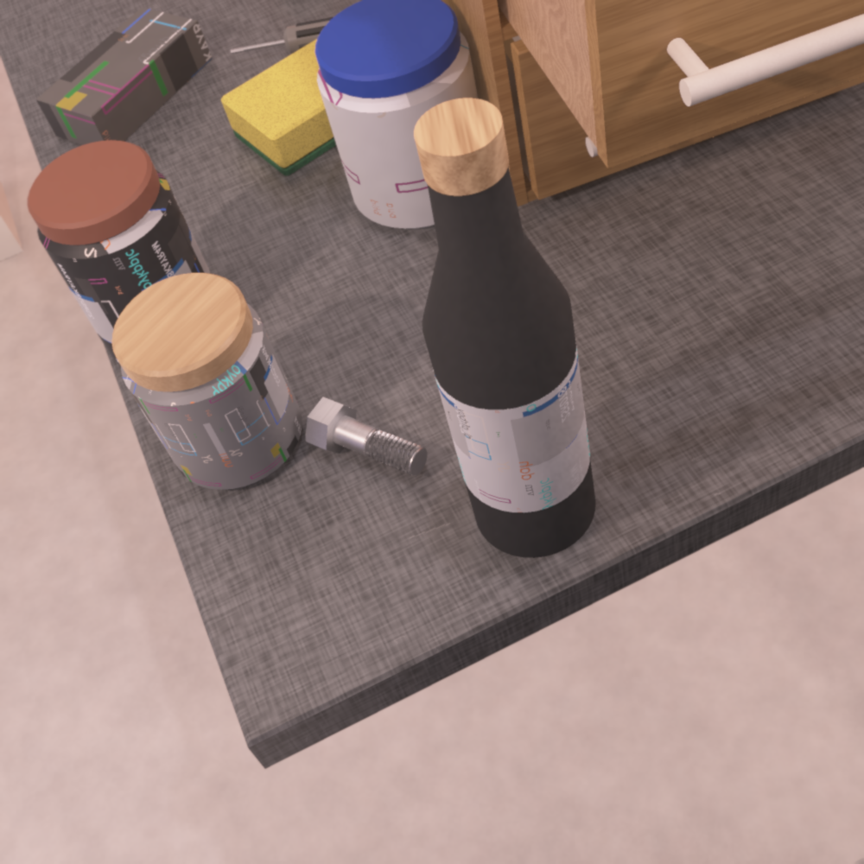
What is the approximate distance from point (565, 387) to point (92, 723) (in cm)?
125.0

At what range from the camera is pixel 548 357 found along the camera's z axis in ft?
1.44

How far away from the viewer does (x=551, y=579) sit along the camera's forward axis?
534 mm

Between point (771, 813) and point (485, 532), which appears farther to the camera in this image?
point (771, 813)

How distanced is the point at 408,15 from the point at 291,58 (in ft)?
0.53

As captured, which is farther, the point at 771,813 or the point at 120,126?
the point at 771,813

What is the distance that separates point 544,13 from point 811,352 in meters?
0.22

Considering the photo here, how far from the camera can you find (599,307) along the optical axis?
63.2cm

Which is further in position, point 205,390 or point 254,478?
point 254,478

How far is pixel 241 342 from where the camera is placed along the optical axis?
53.9 cm

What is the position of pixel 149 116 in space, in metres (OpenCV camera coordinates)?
(-0.203, -0.227, 0.820)

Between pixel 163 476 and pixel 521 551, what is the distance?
20.5 cm

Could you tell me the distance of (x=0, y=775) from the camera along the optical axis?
1.50m

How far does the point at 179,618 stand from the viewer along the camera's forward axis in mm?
1602

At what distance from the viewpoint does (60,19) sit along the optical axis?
3.046 ft

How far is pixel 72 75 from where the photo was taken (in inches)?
31.95

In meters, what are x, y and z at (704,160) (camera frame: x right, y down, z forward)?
(0.165, -0.164, 0.688)
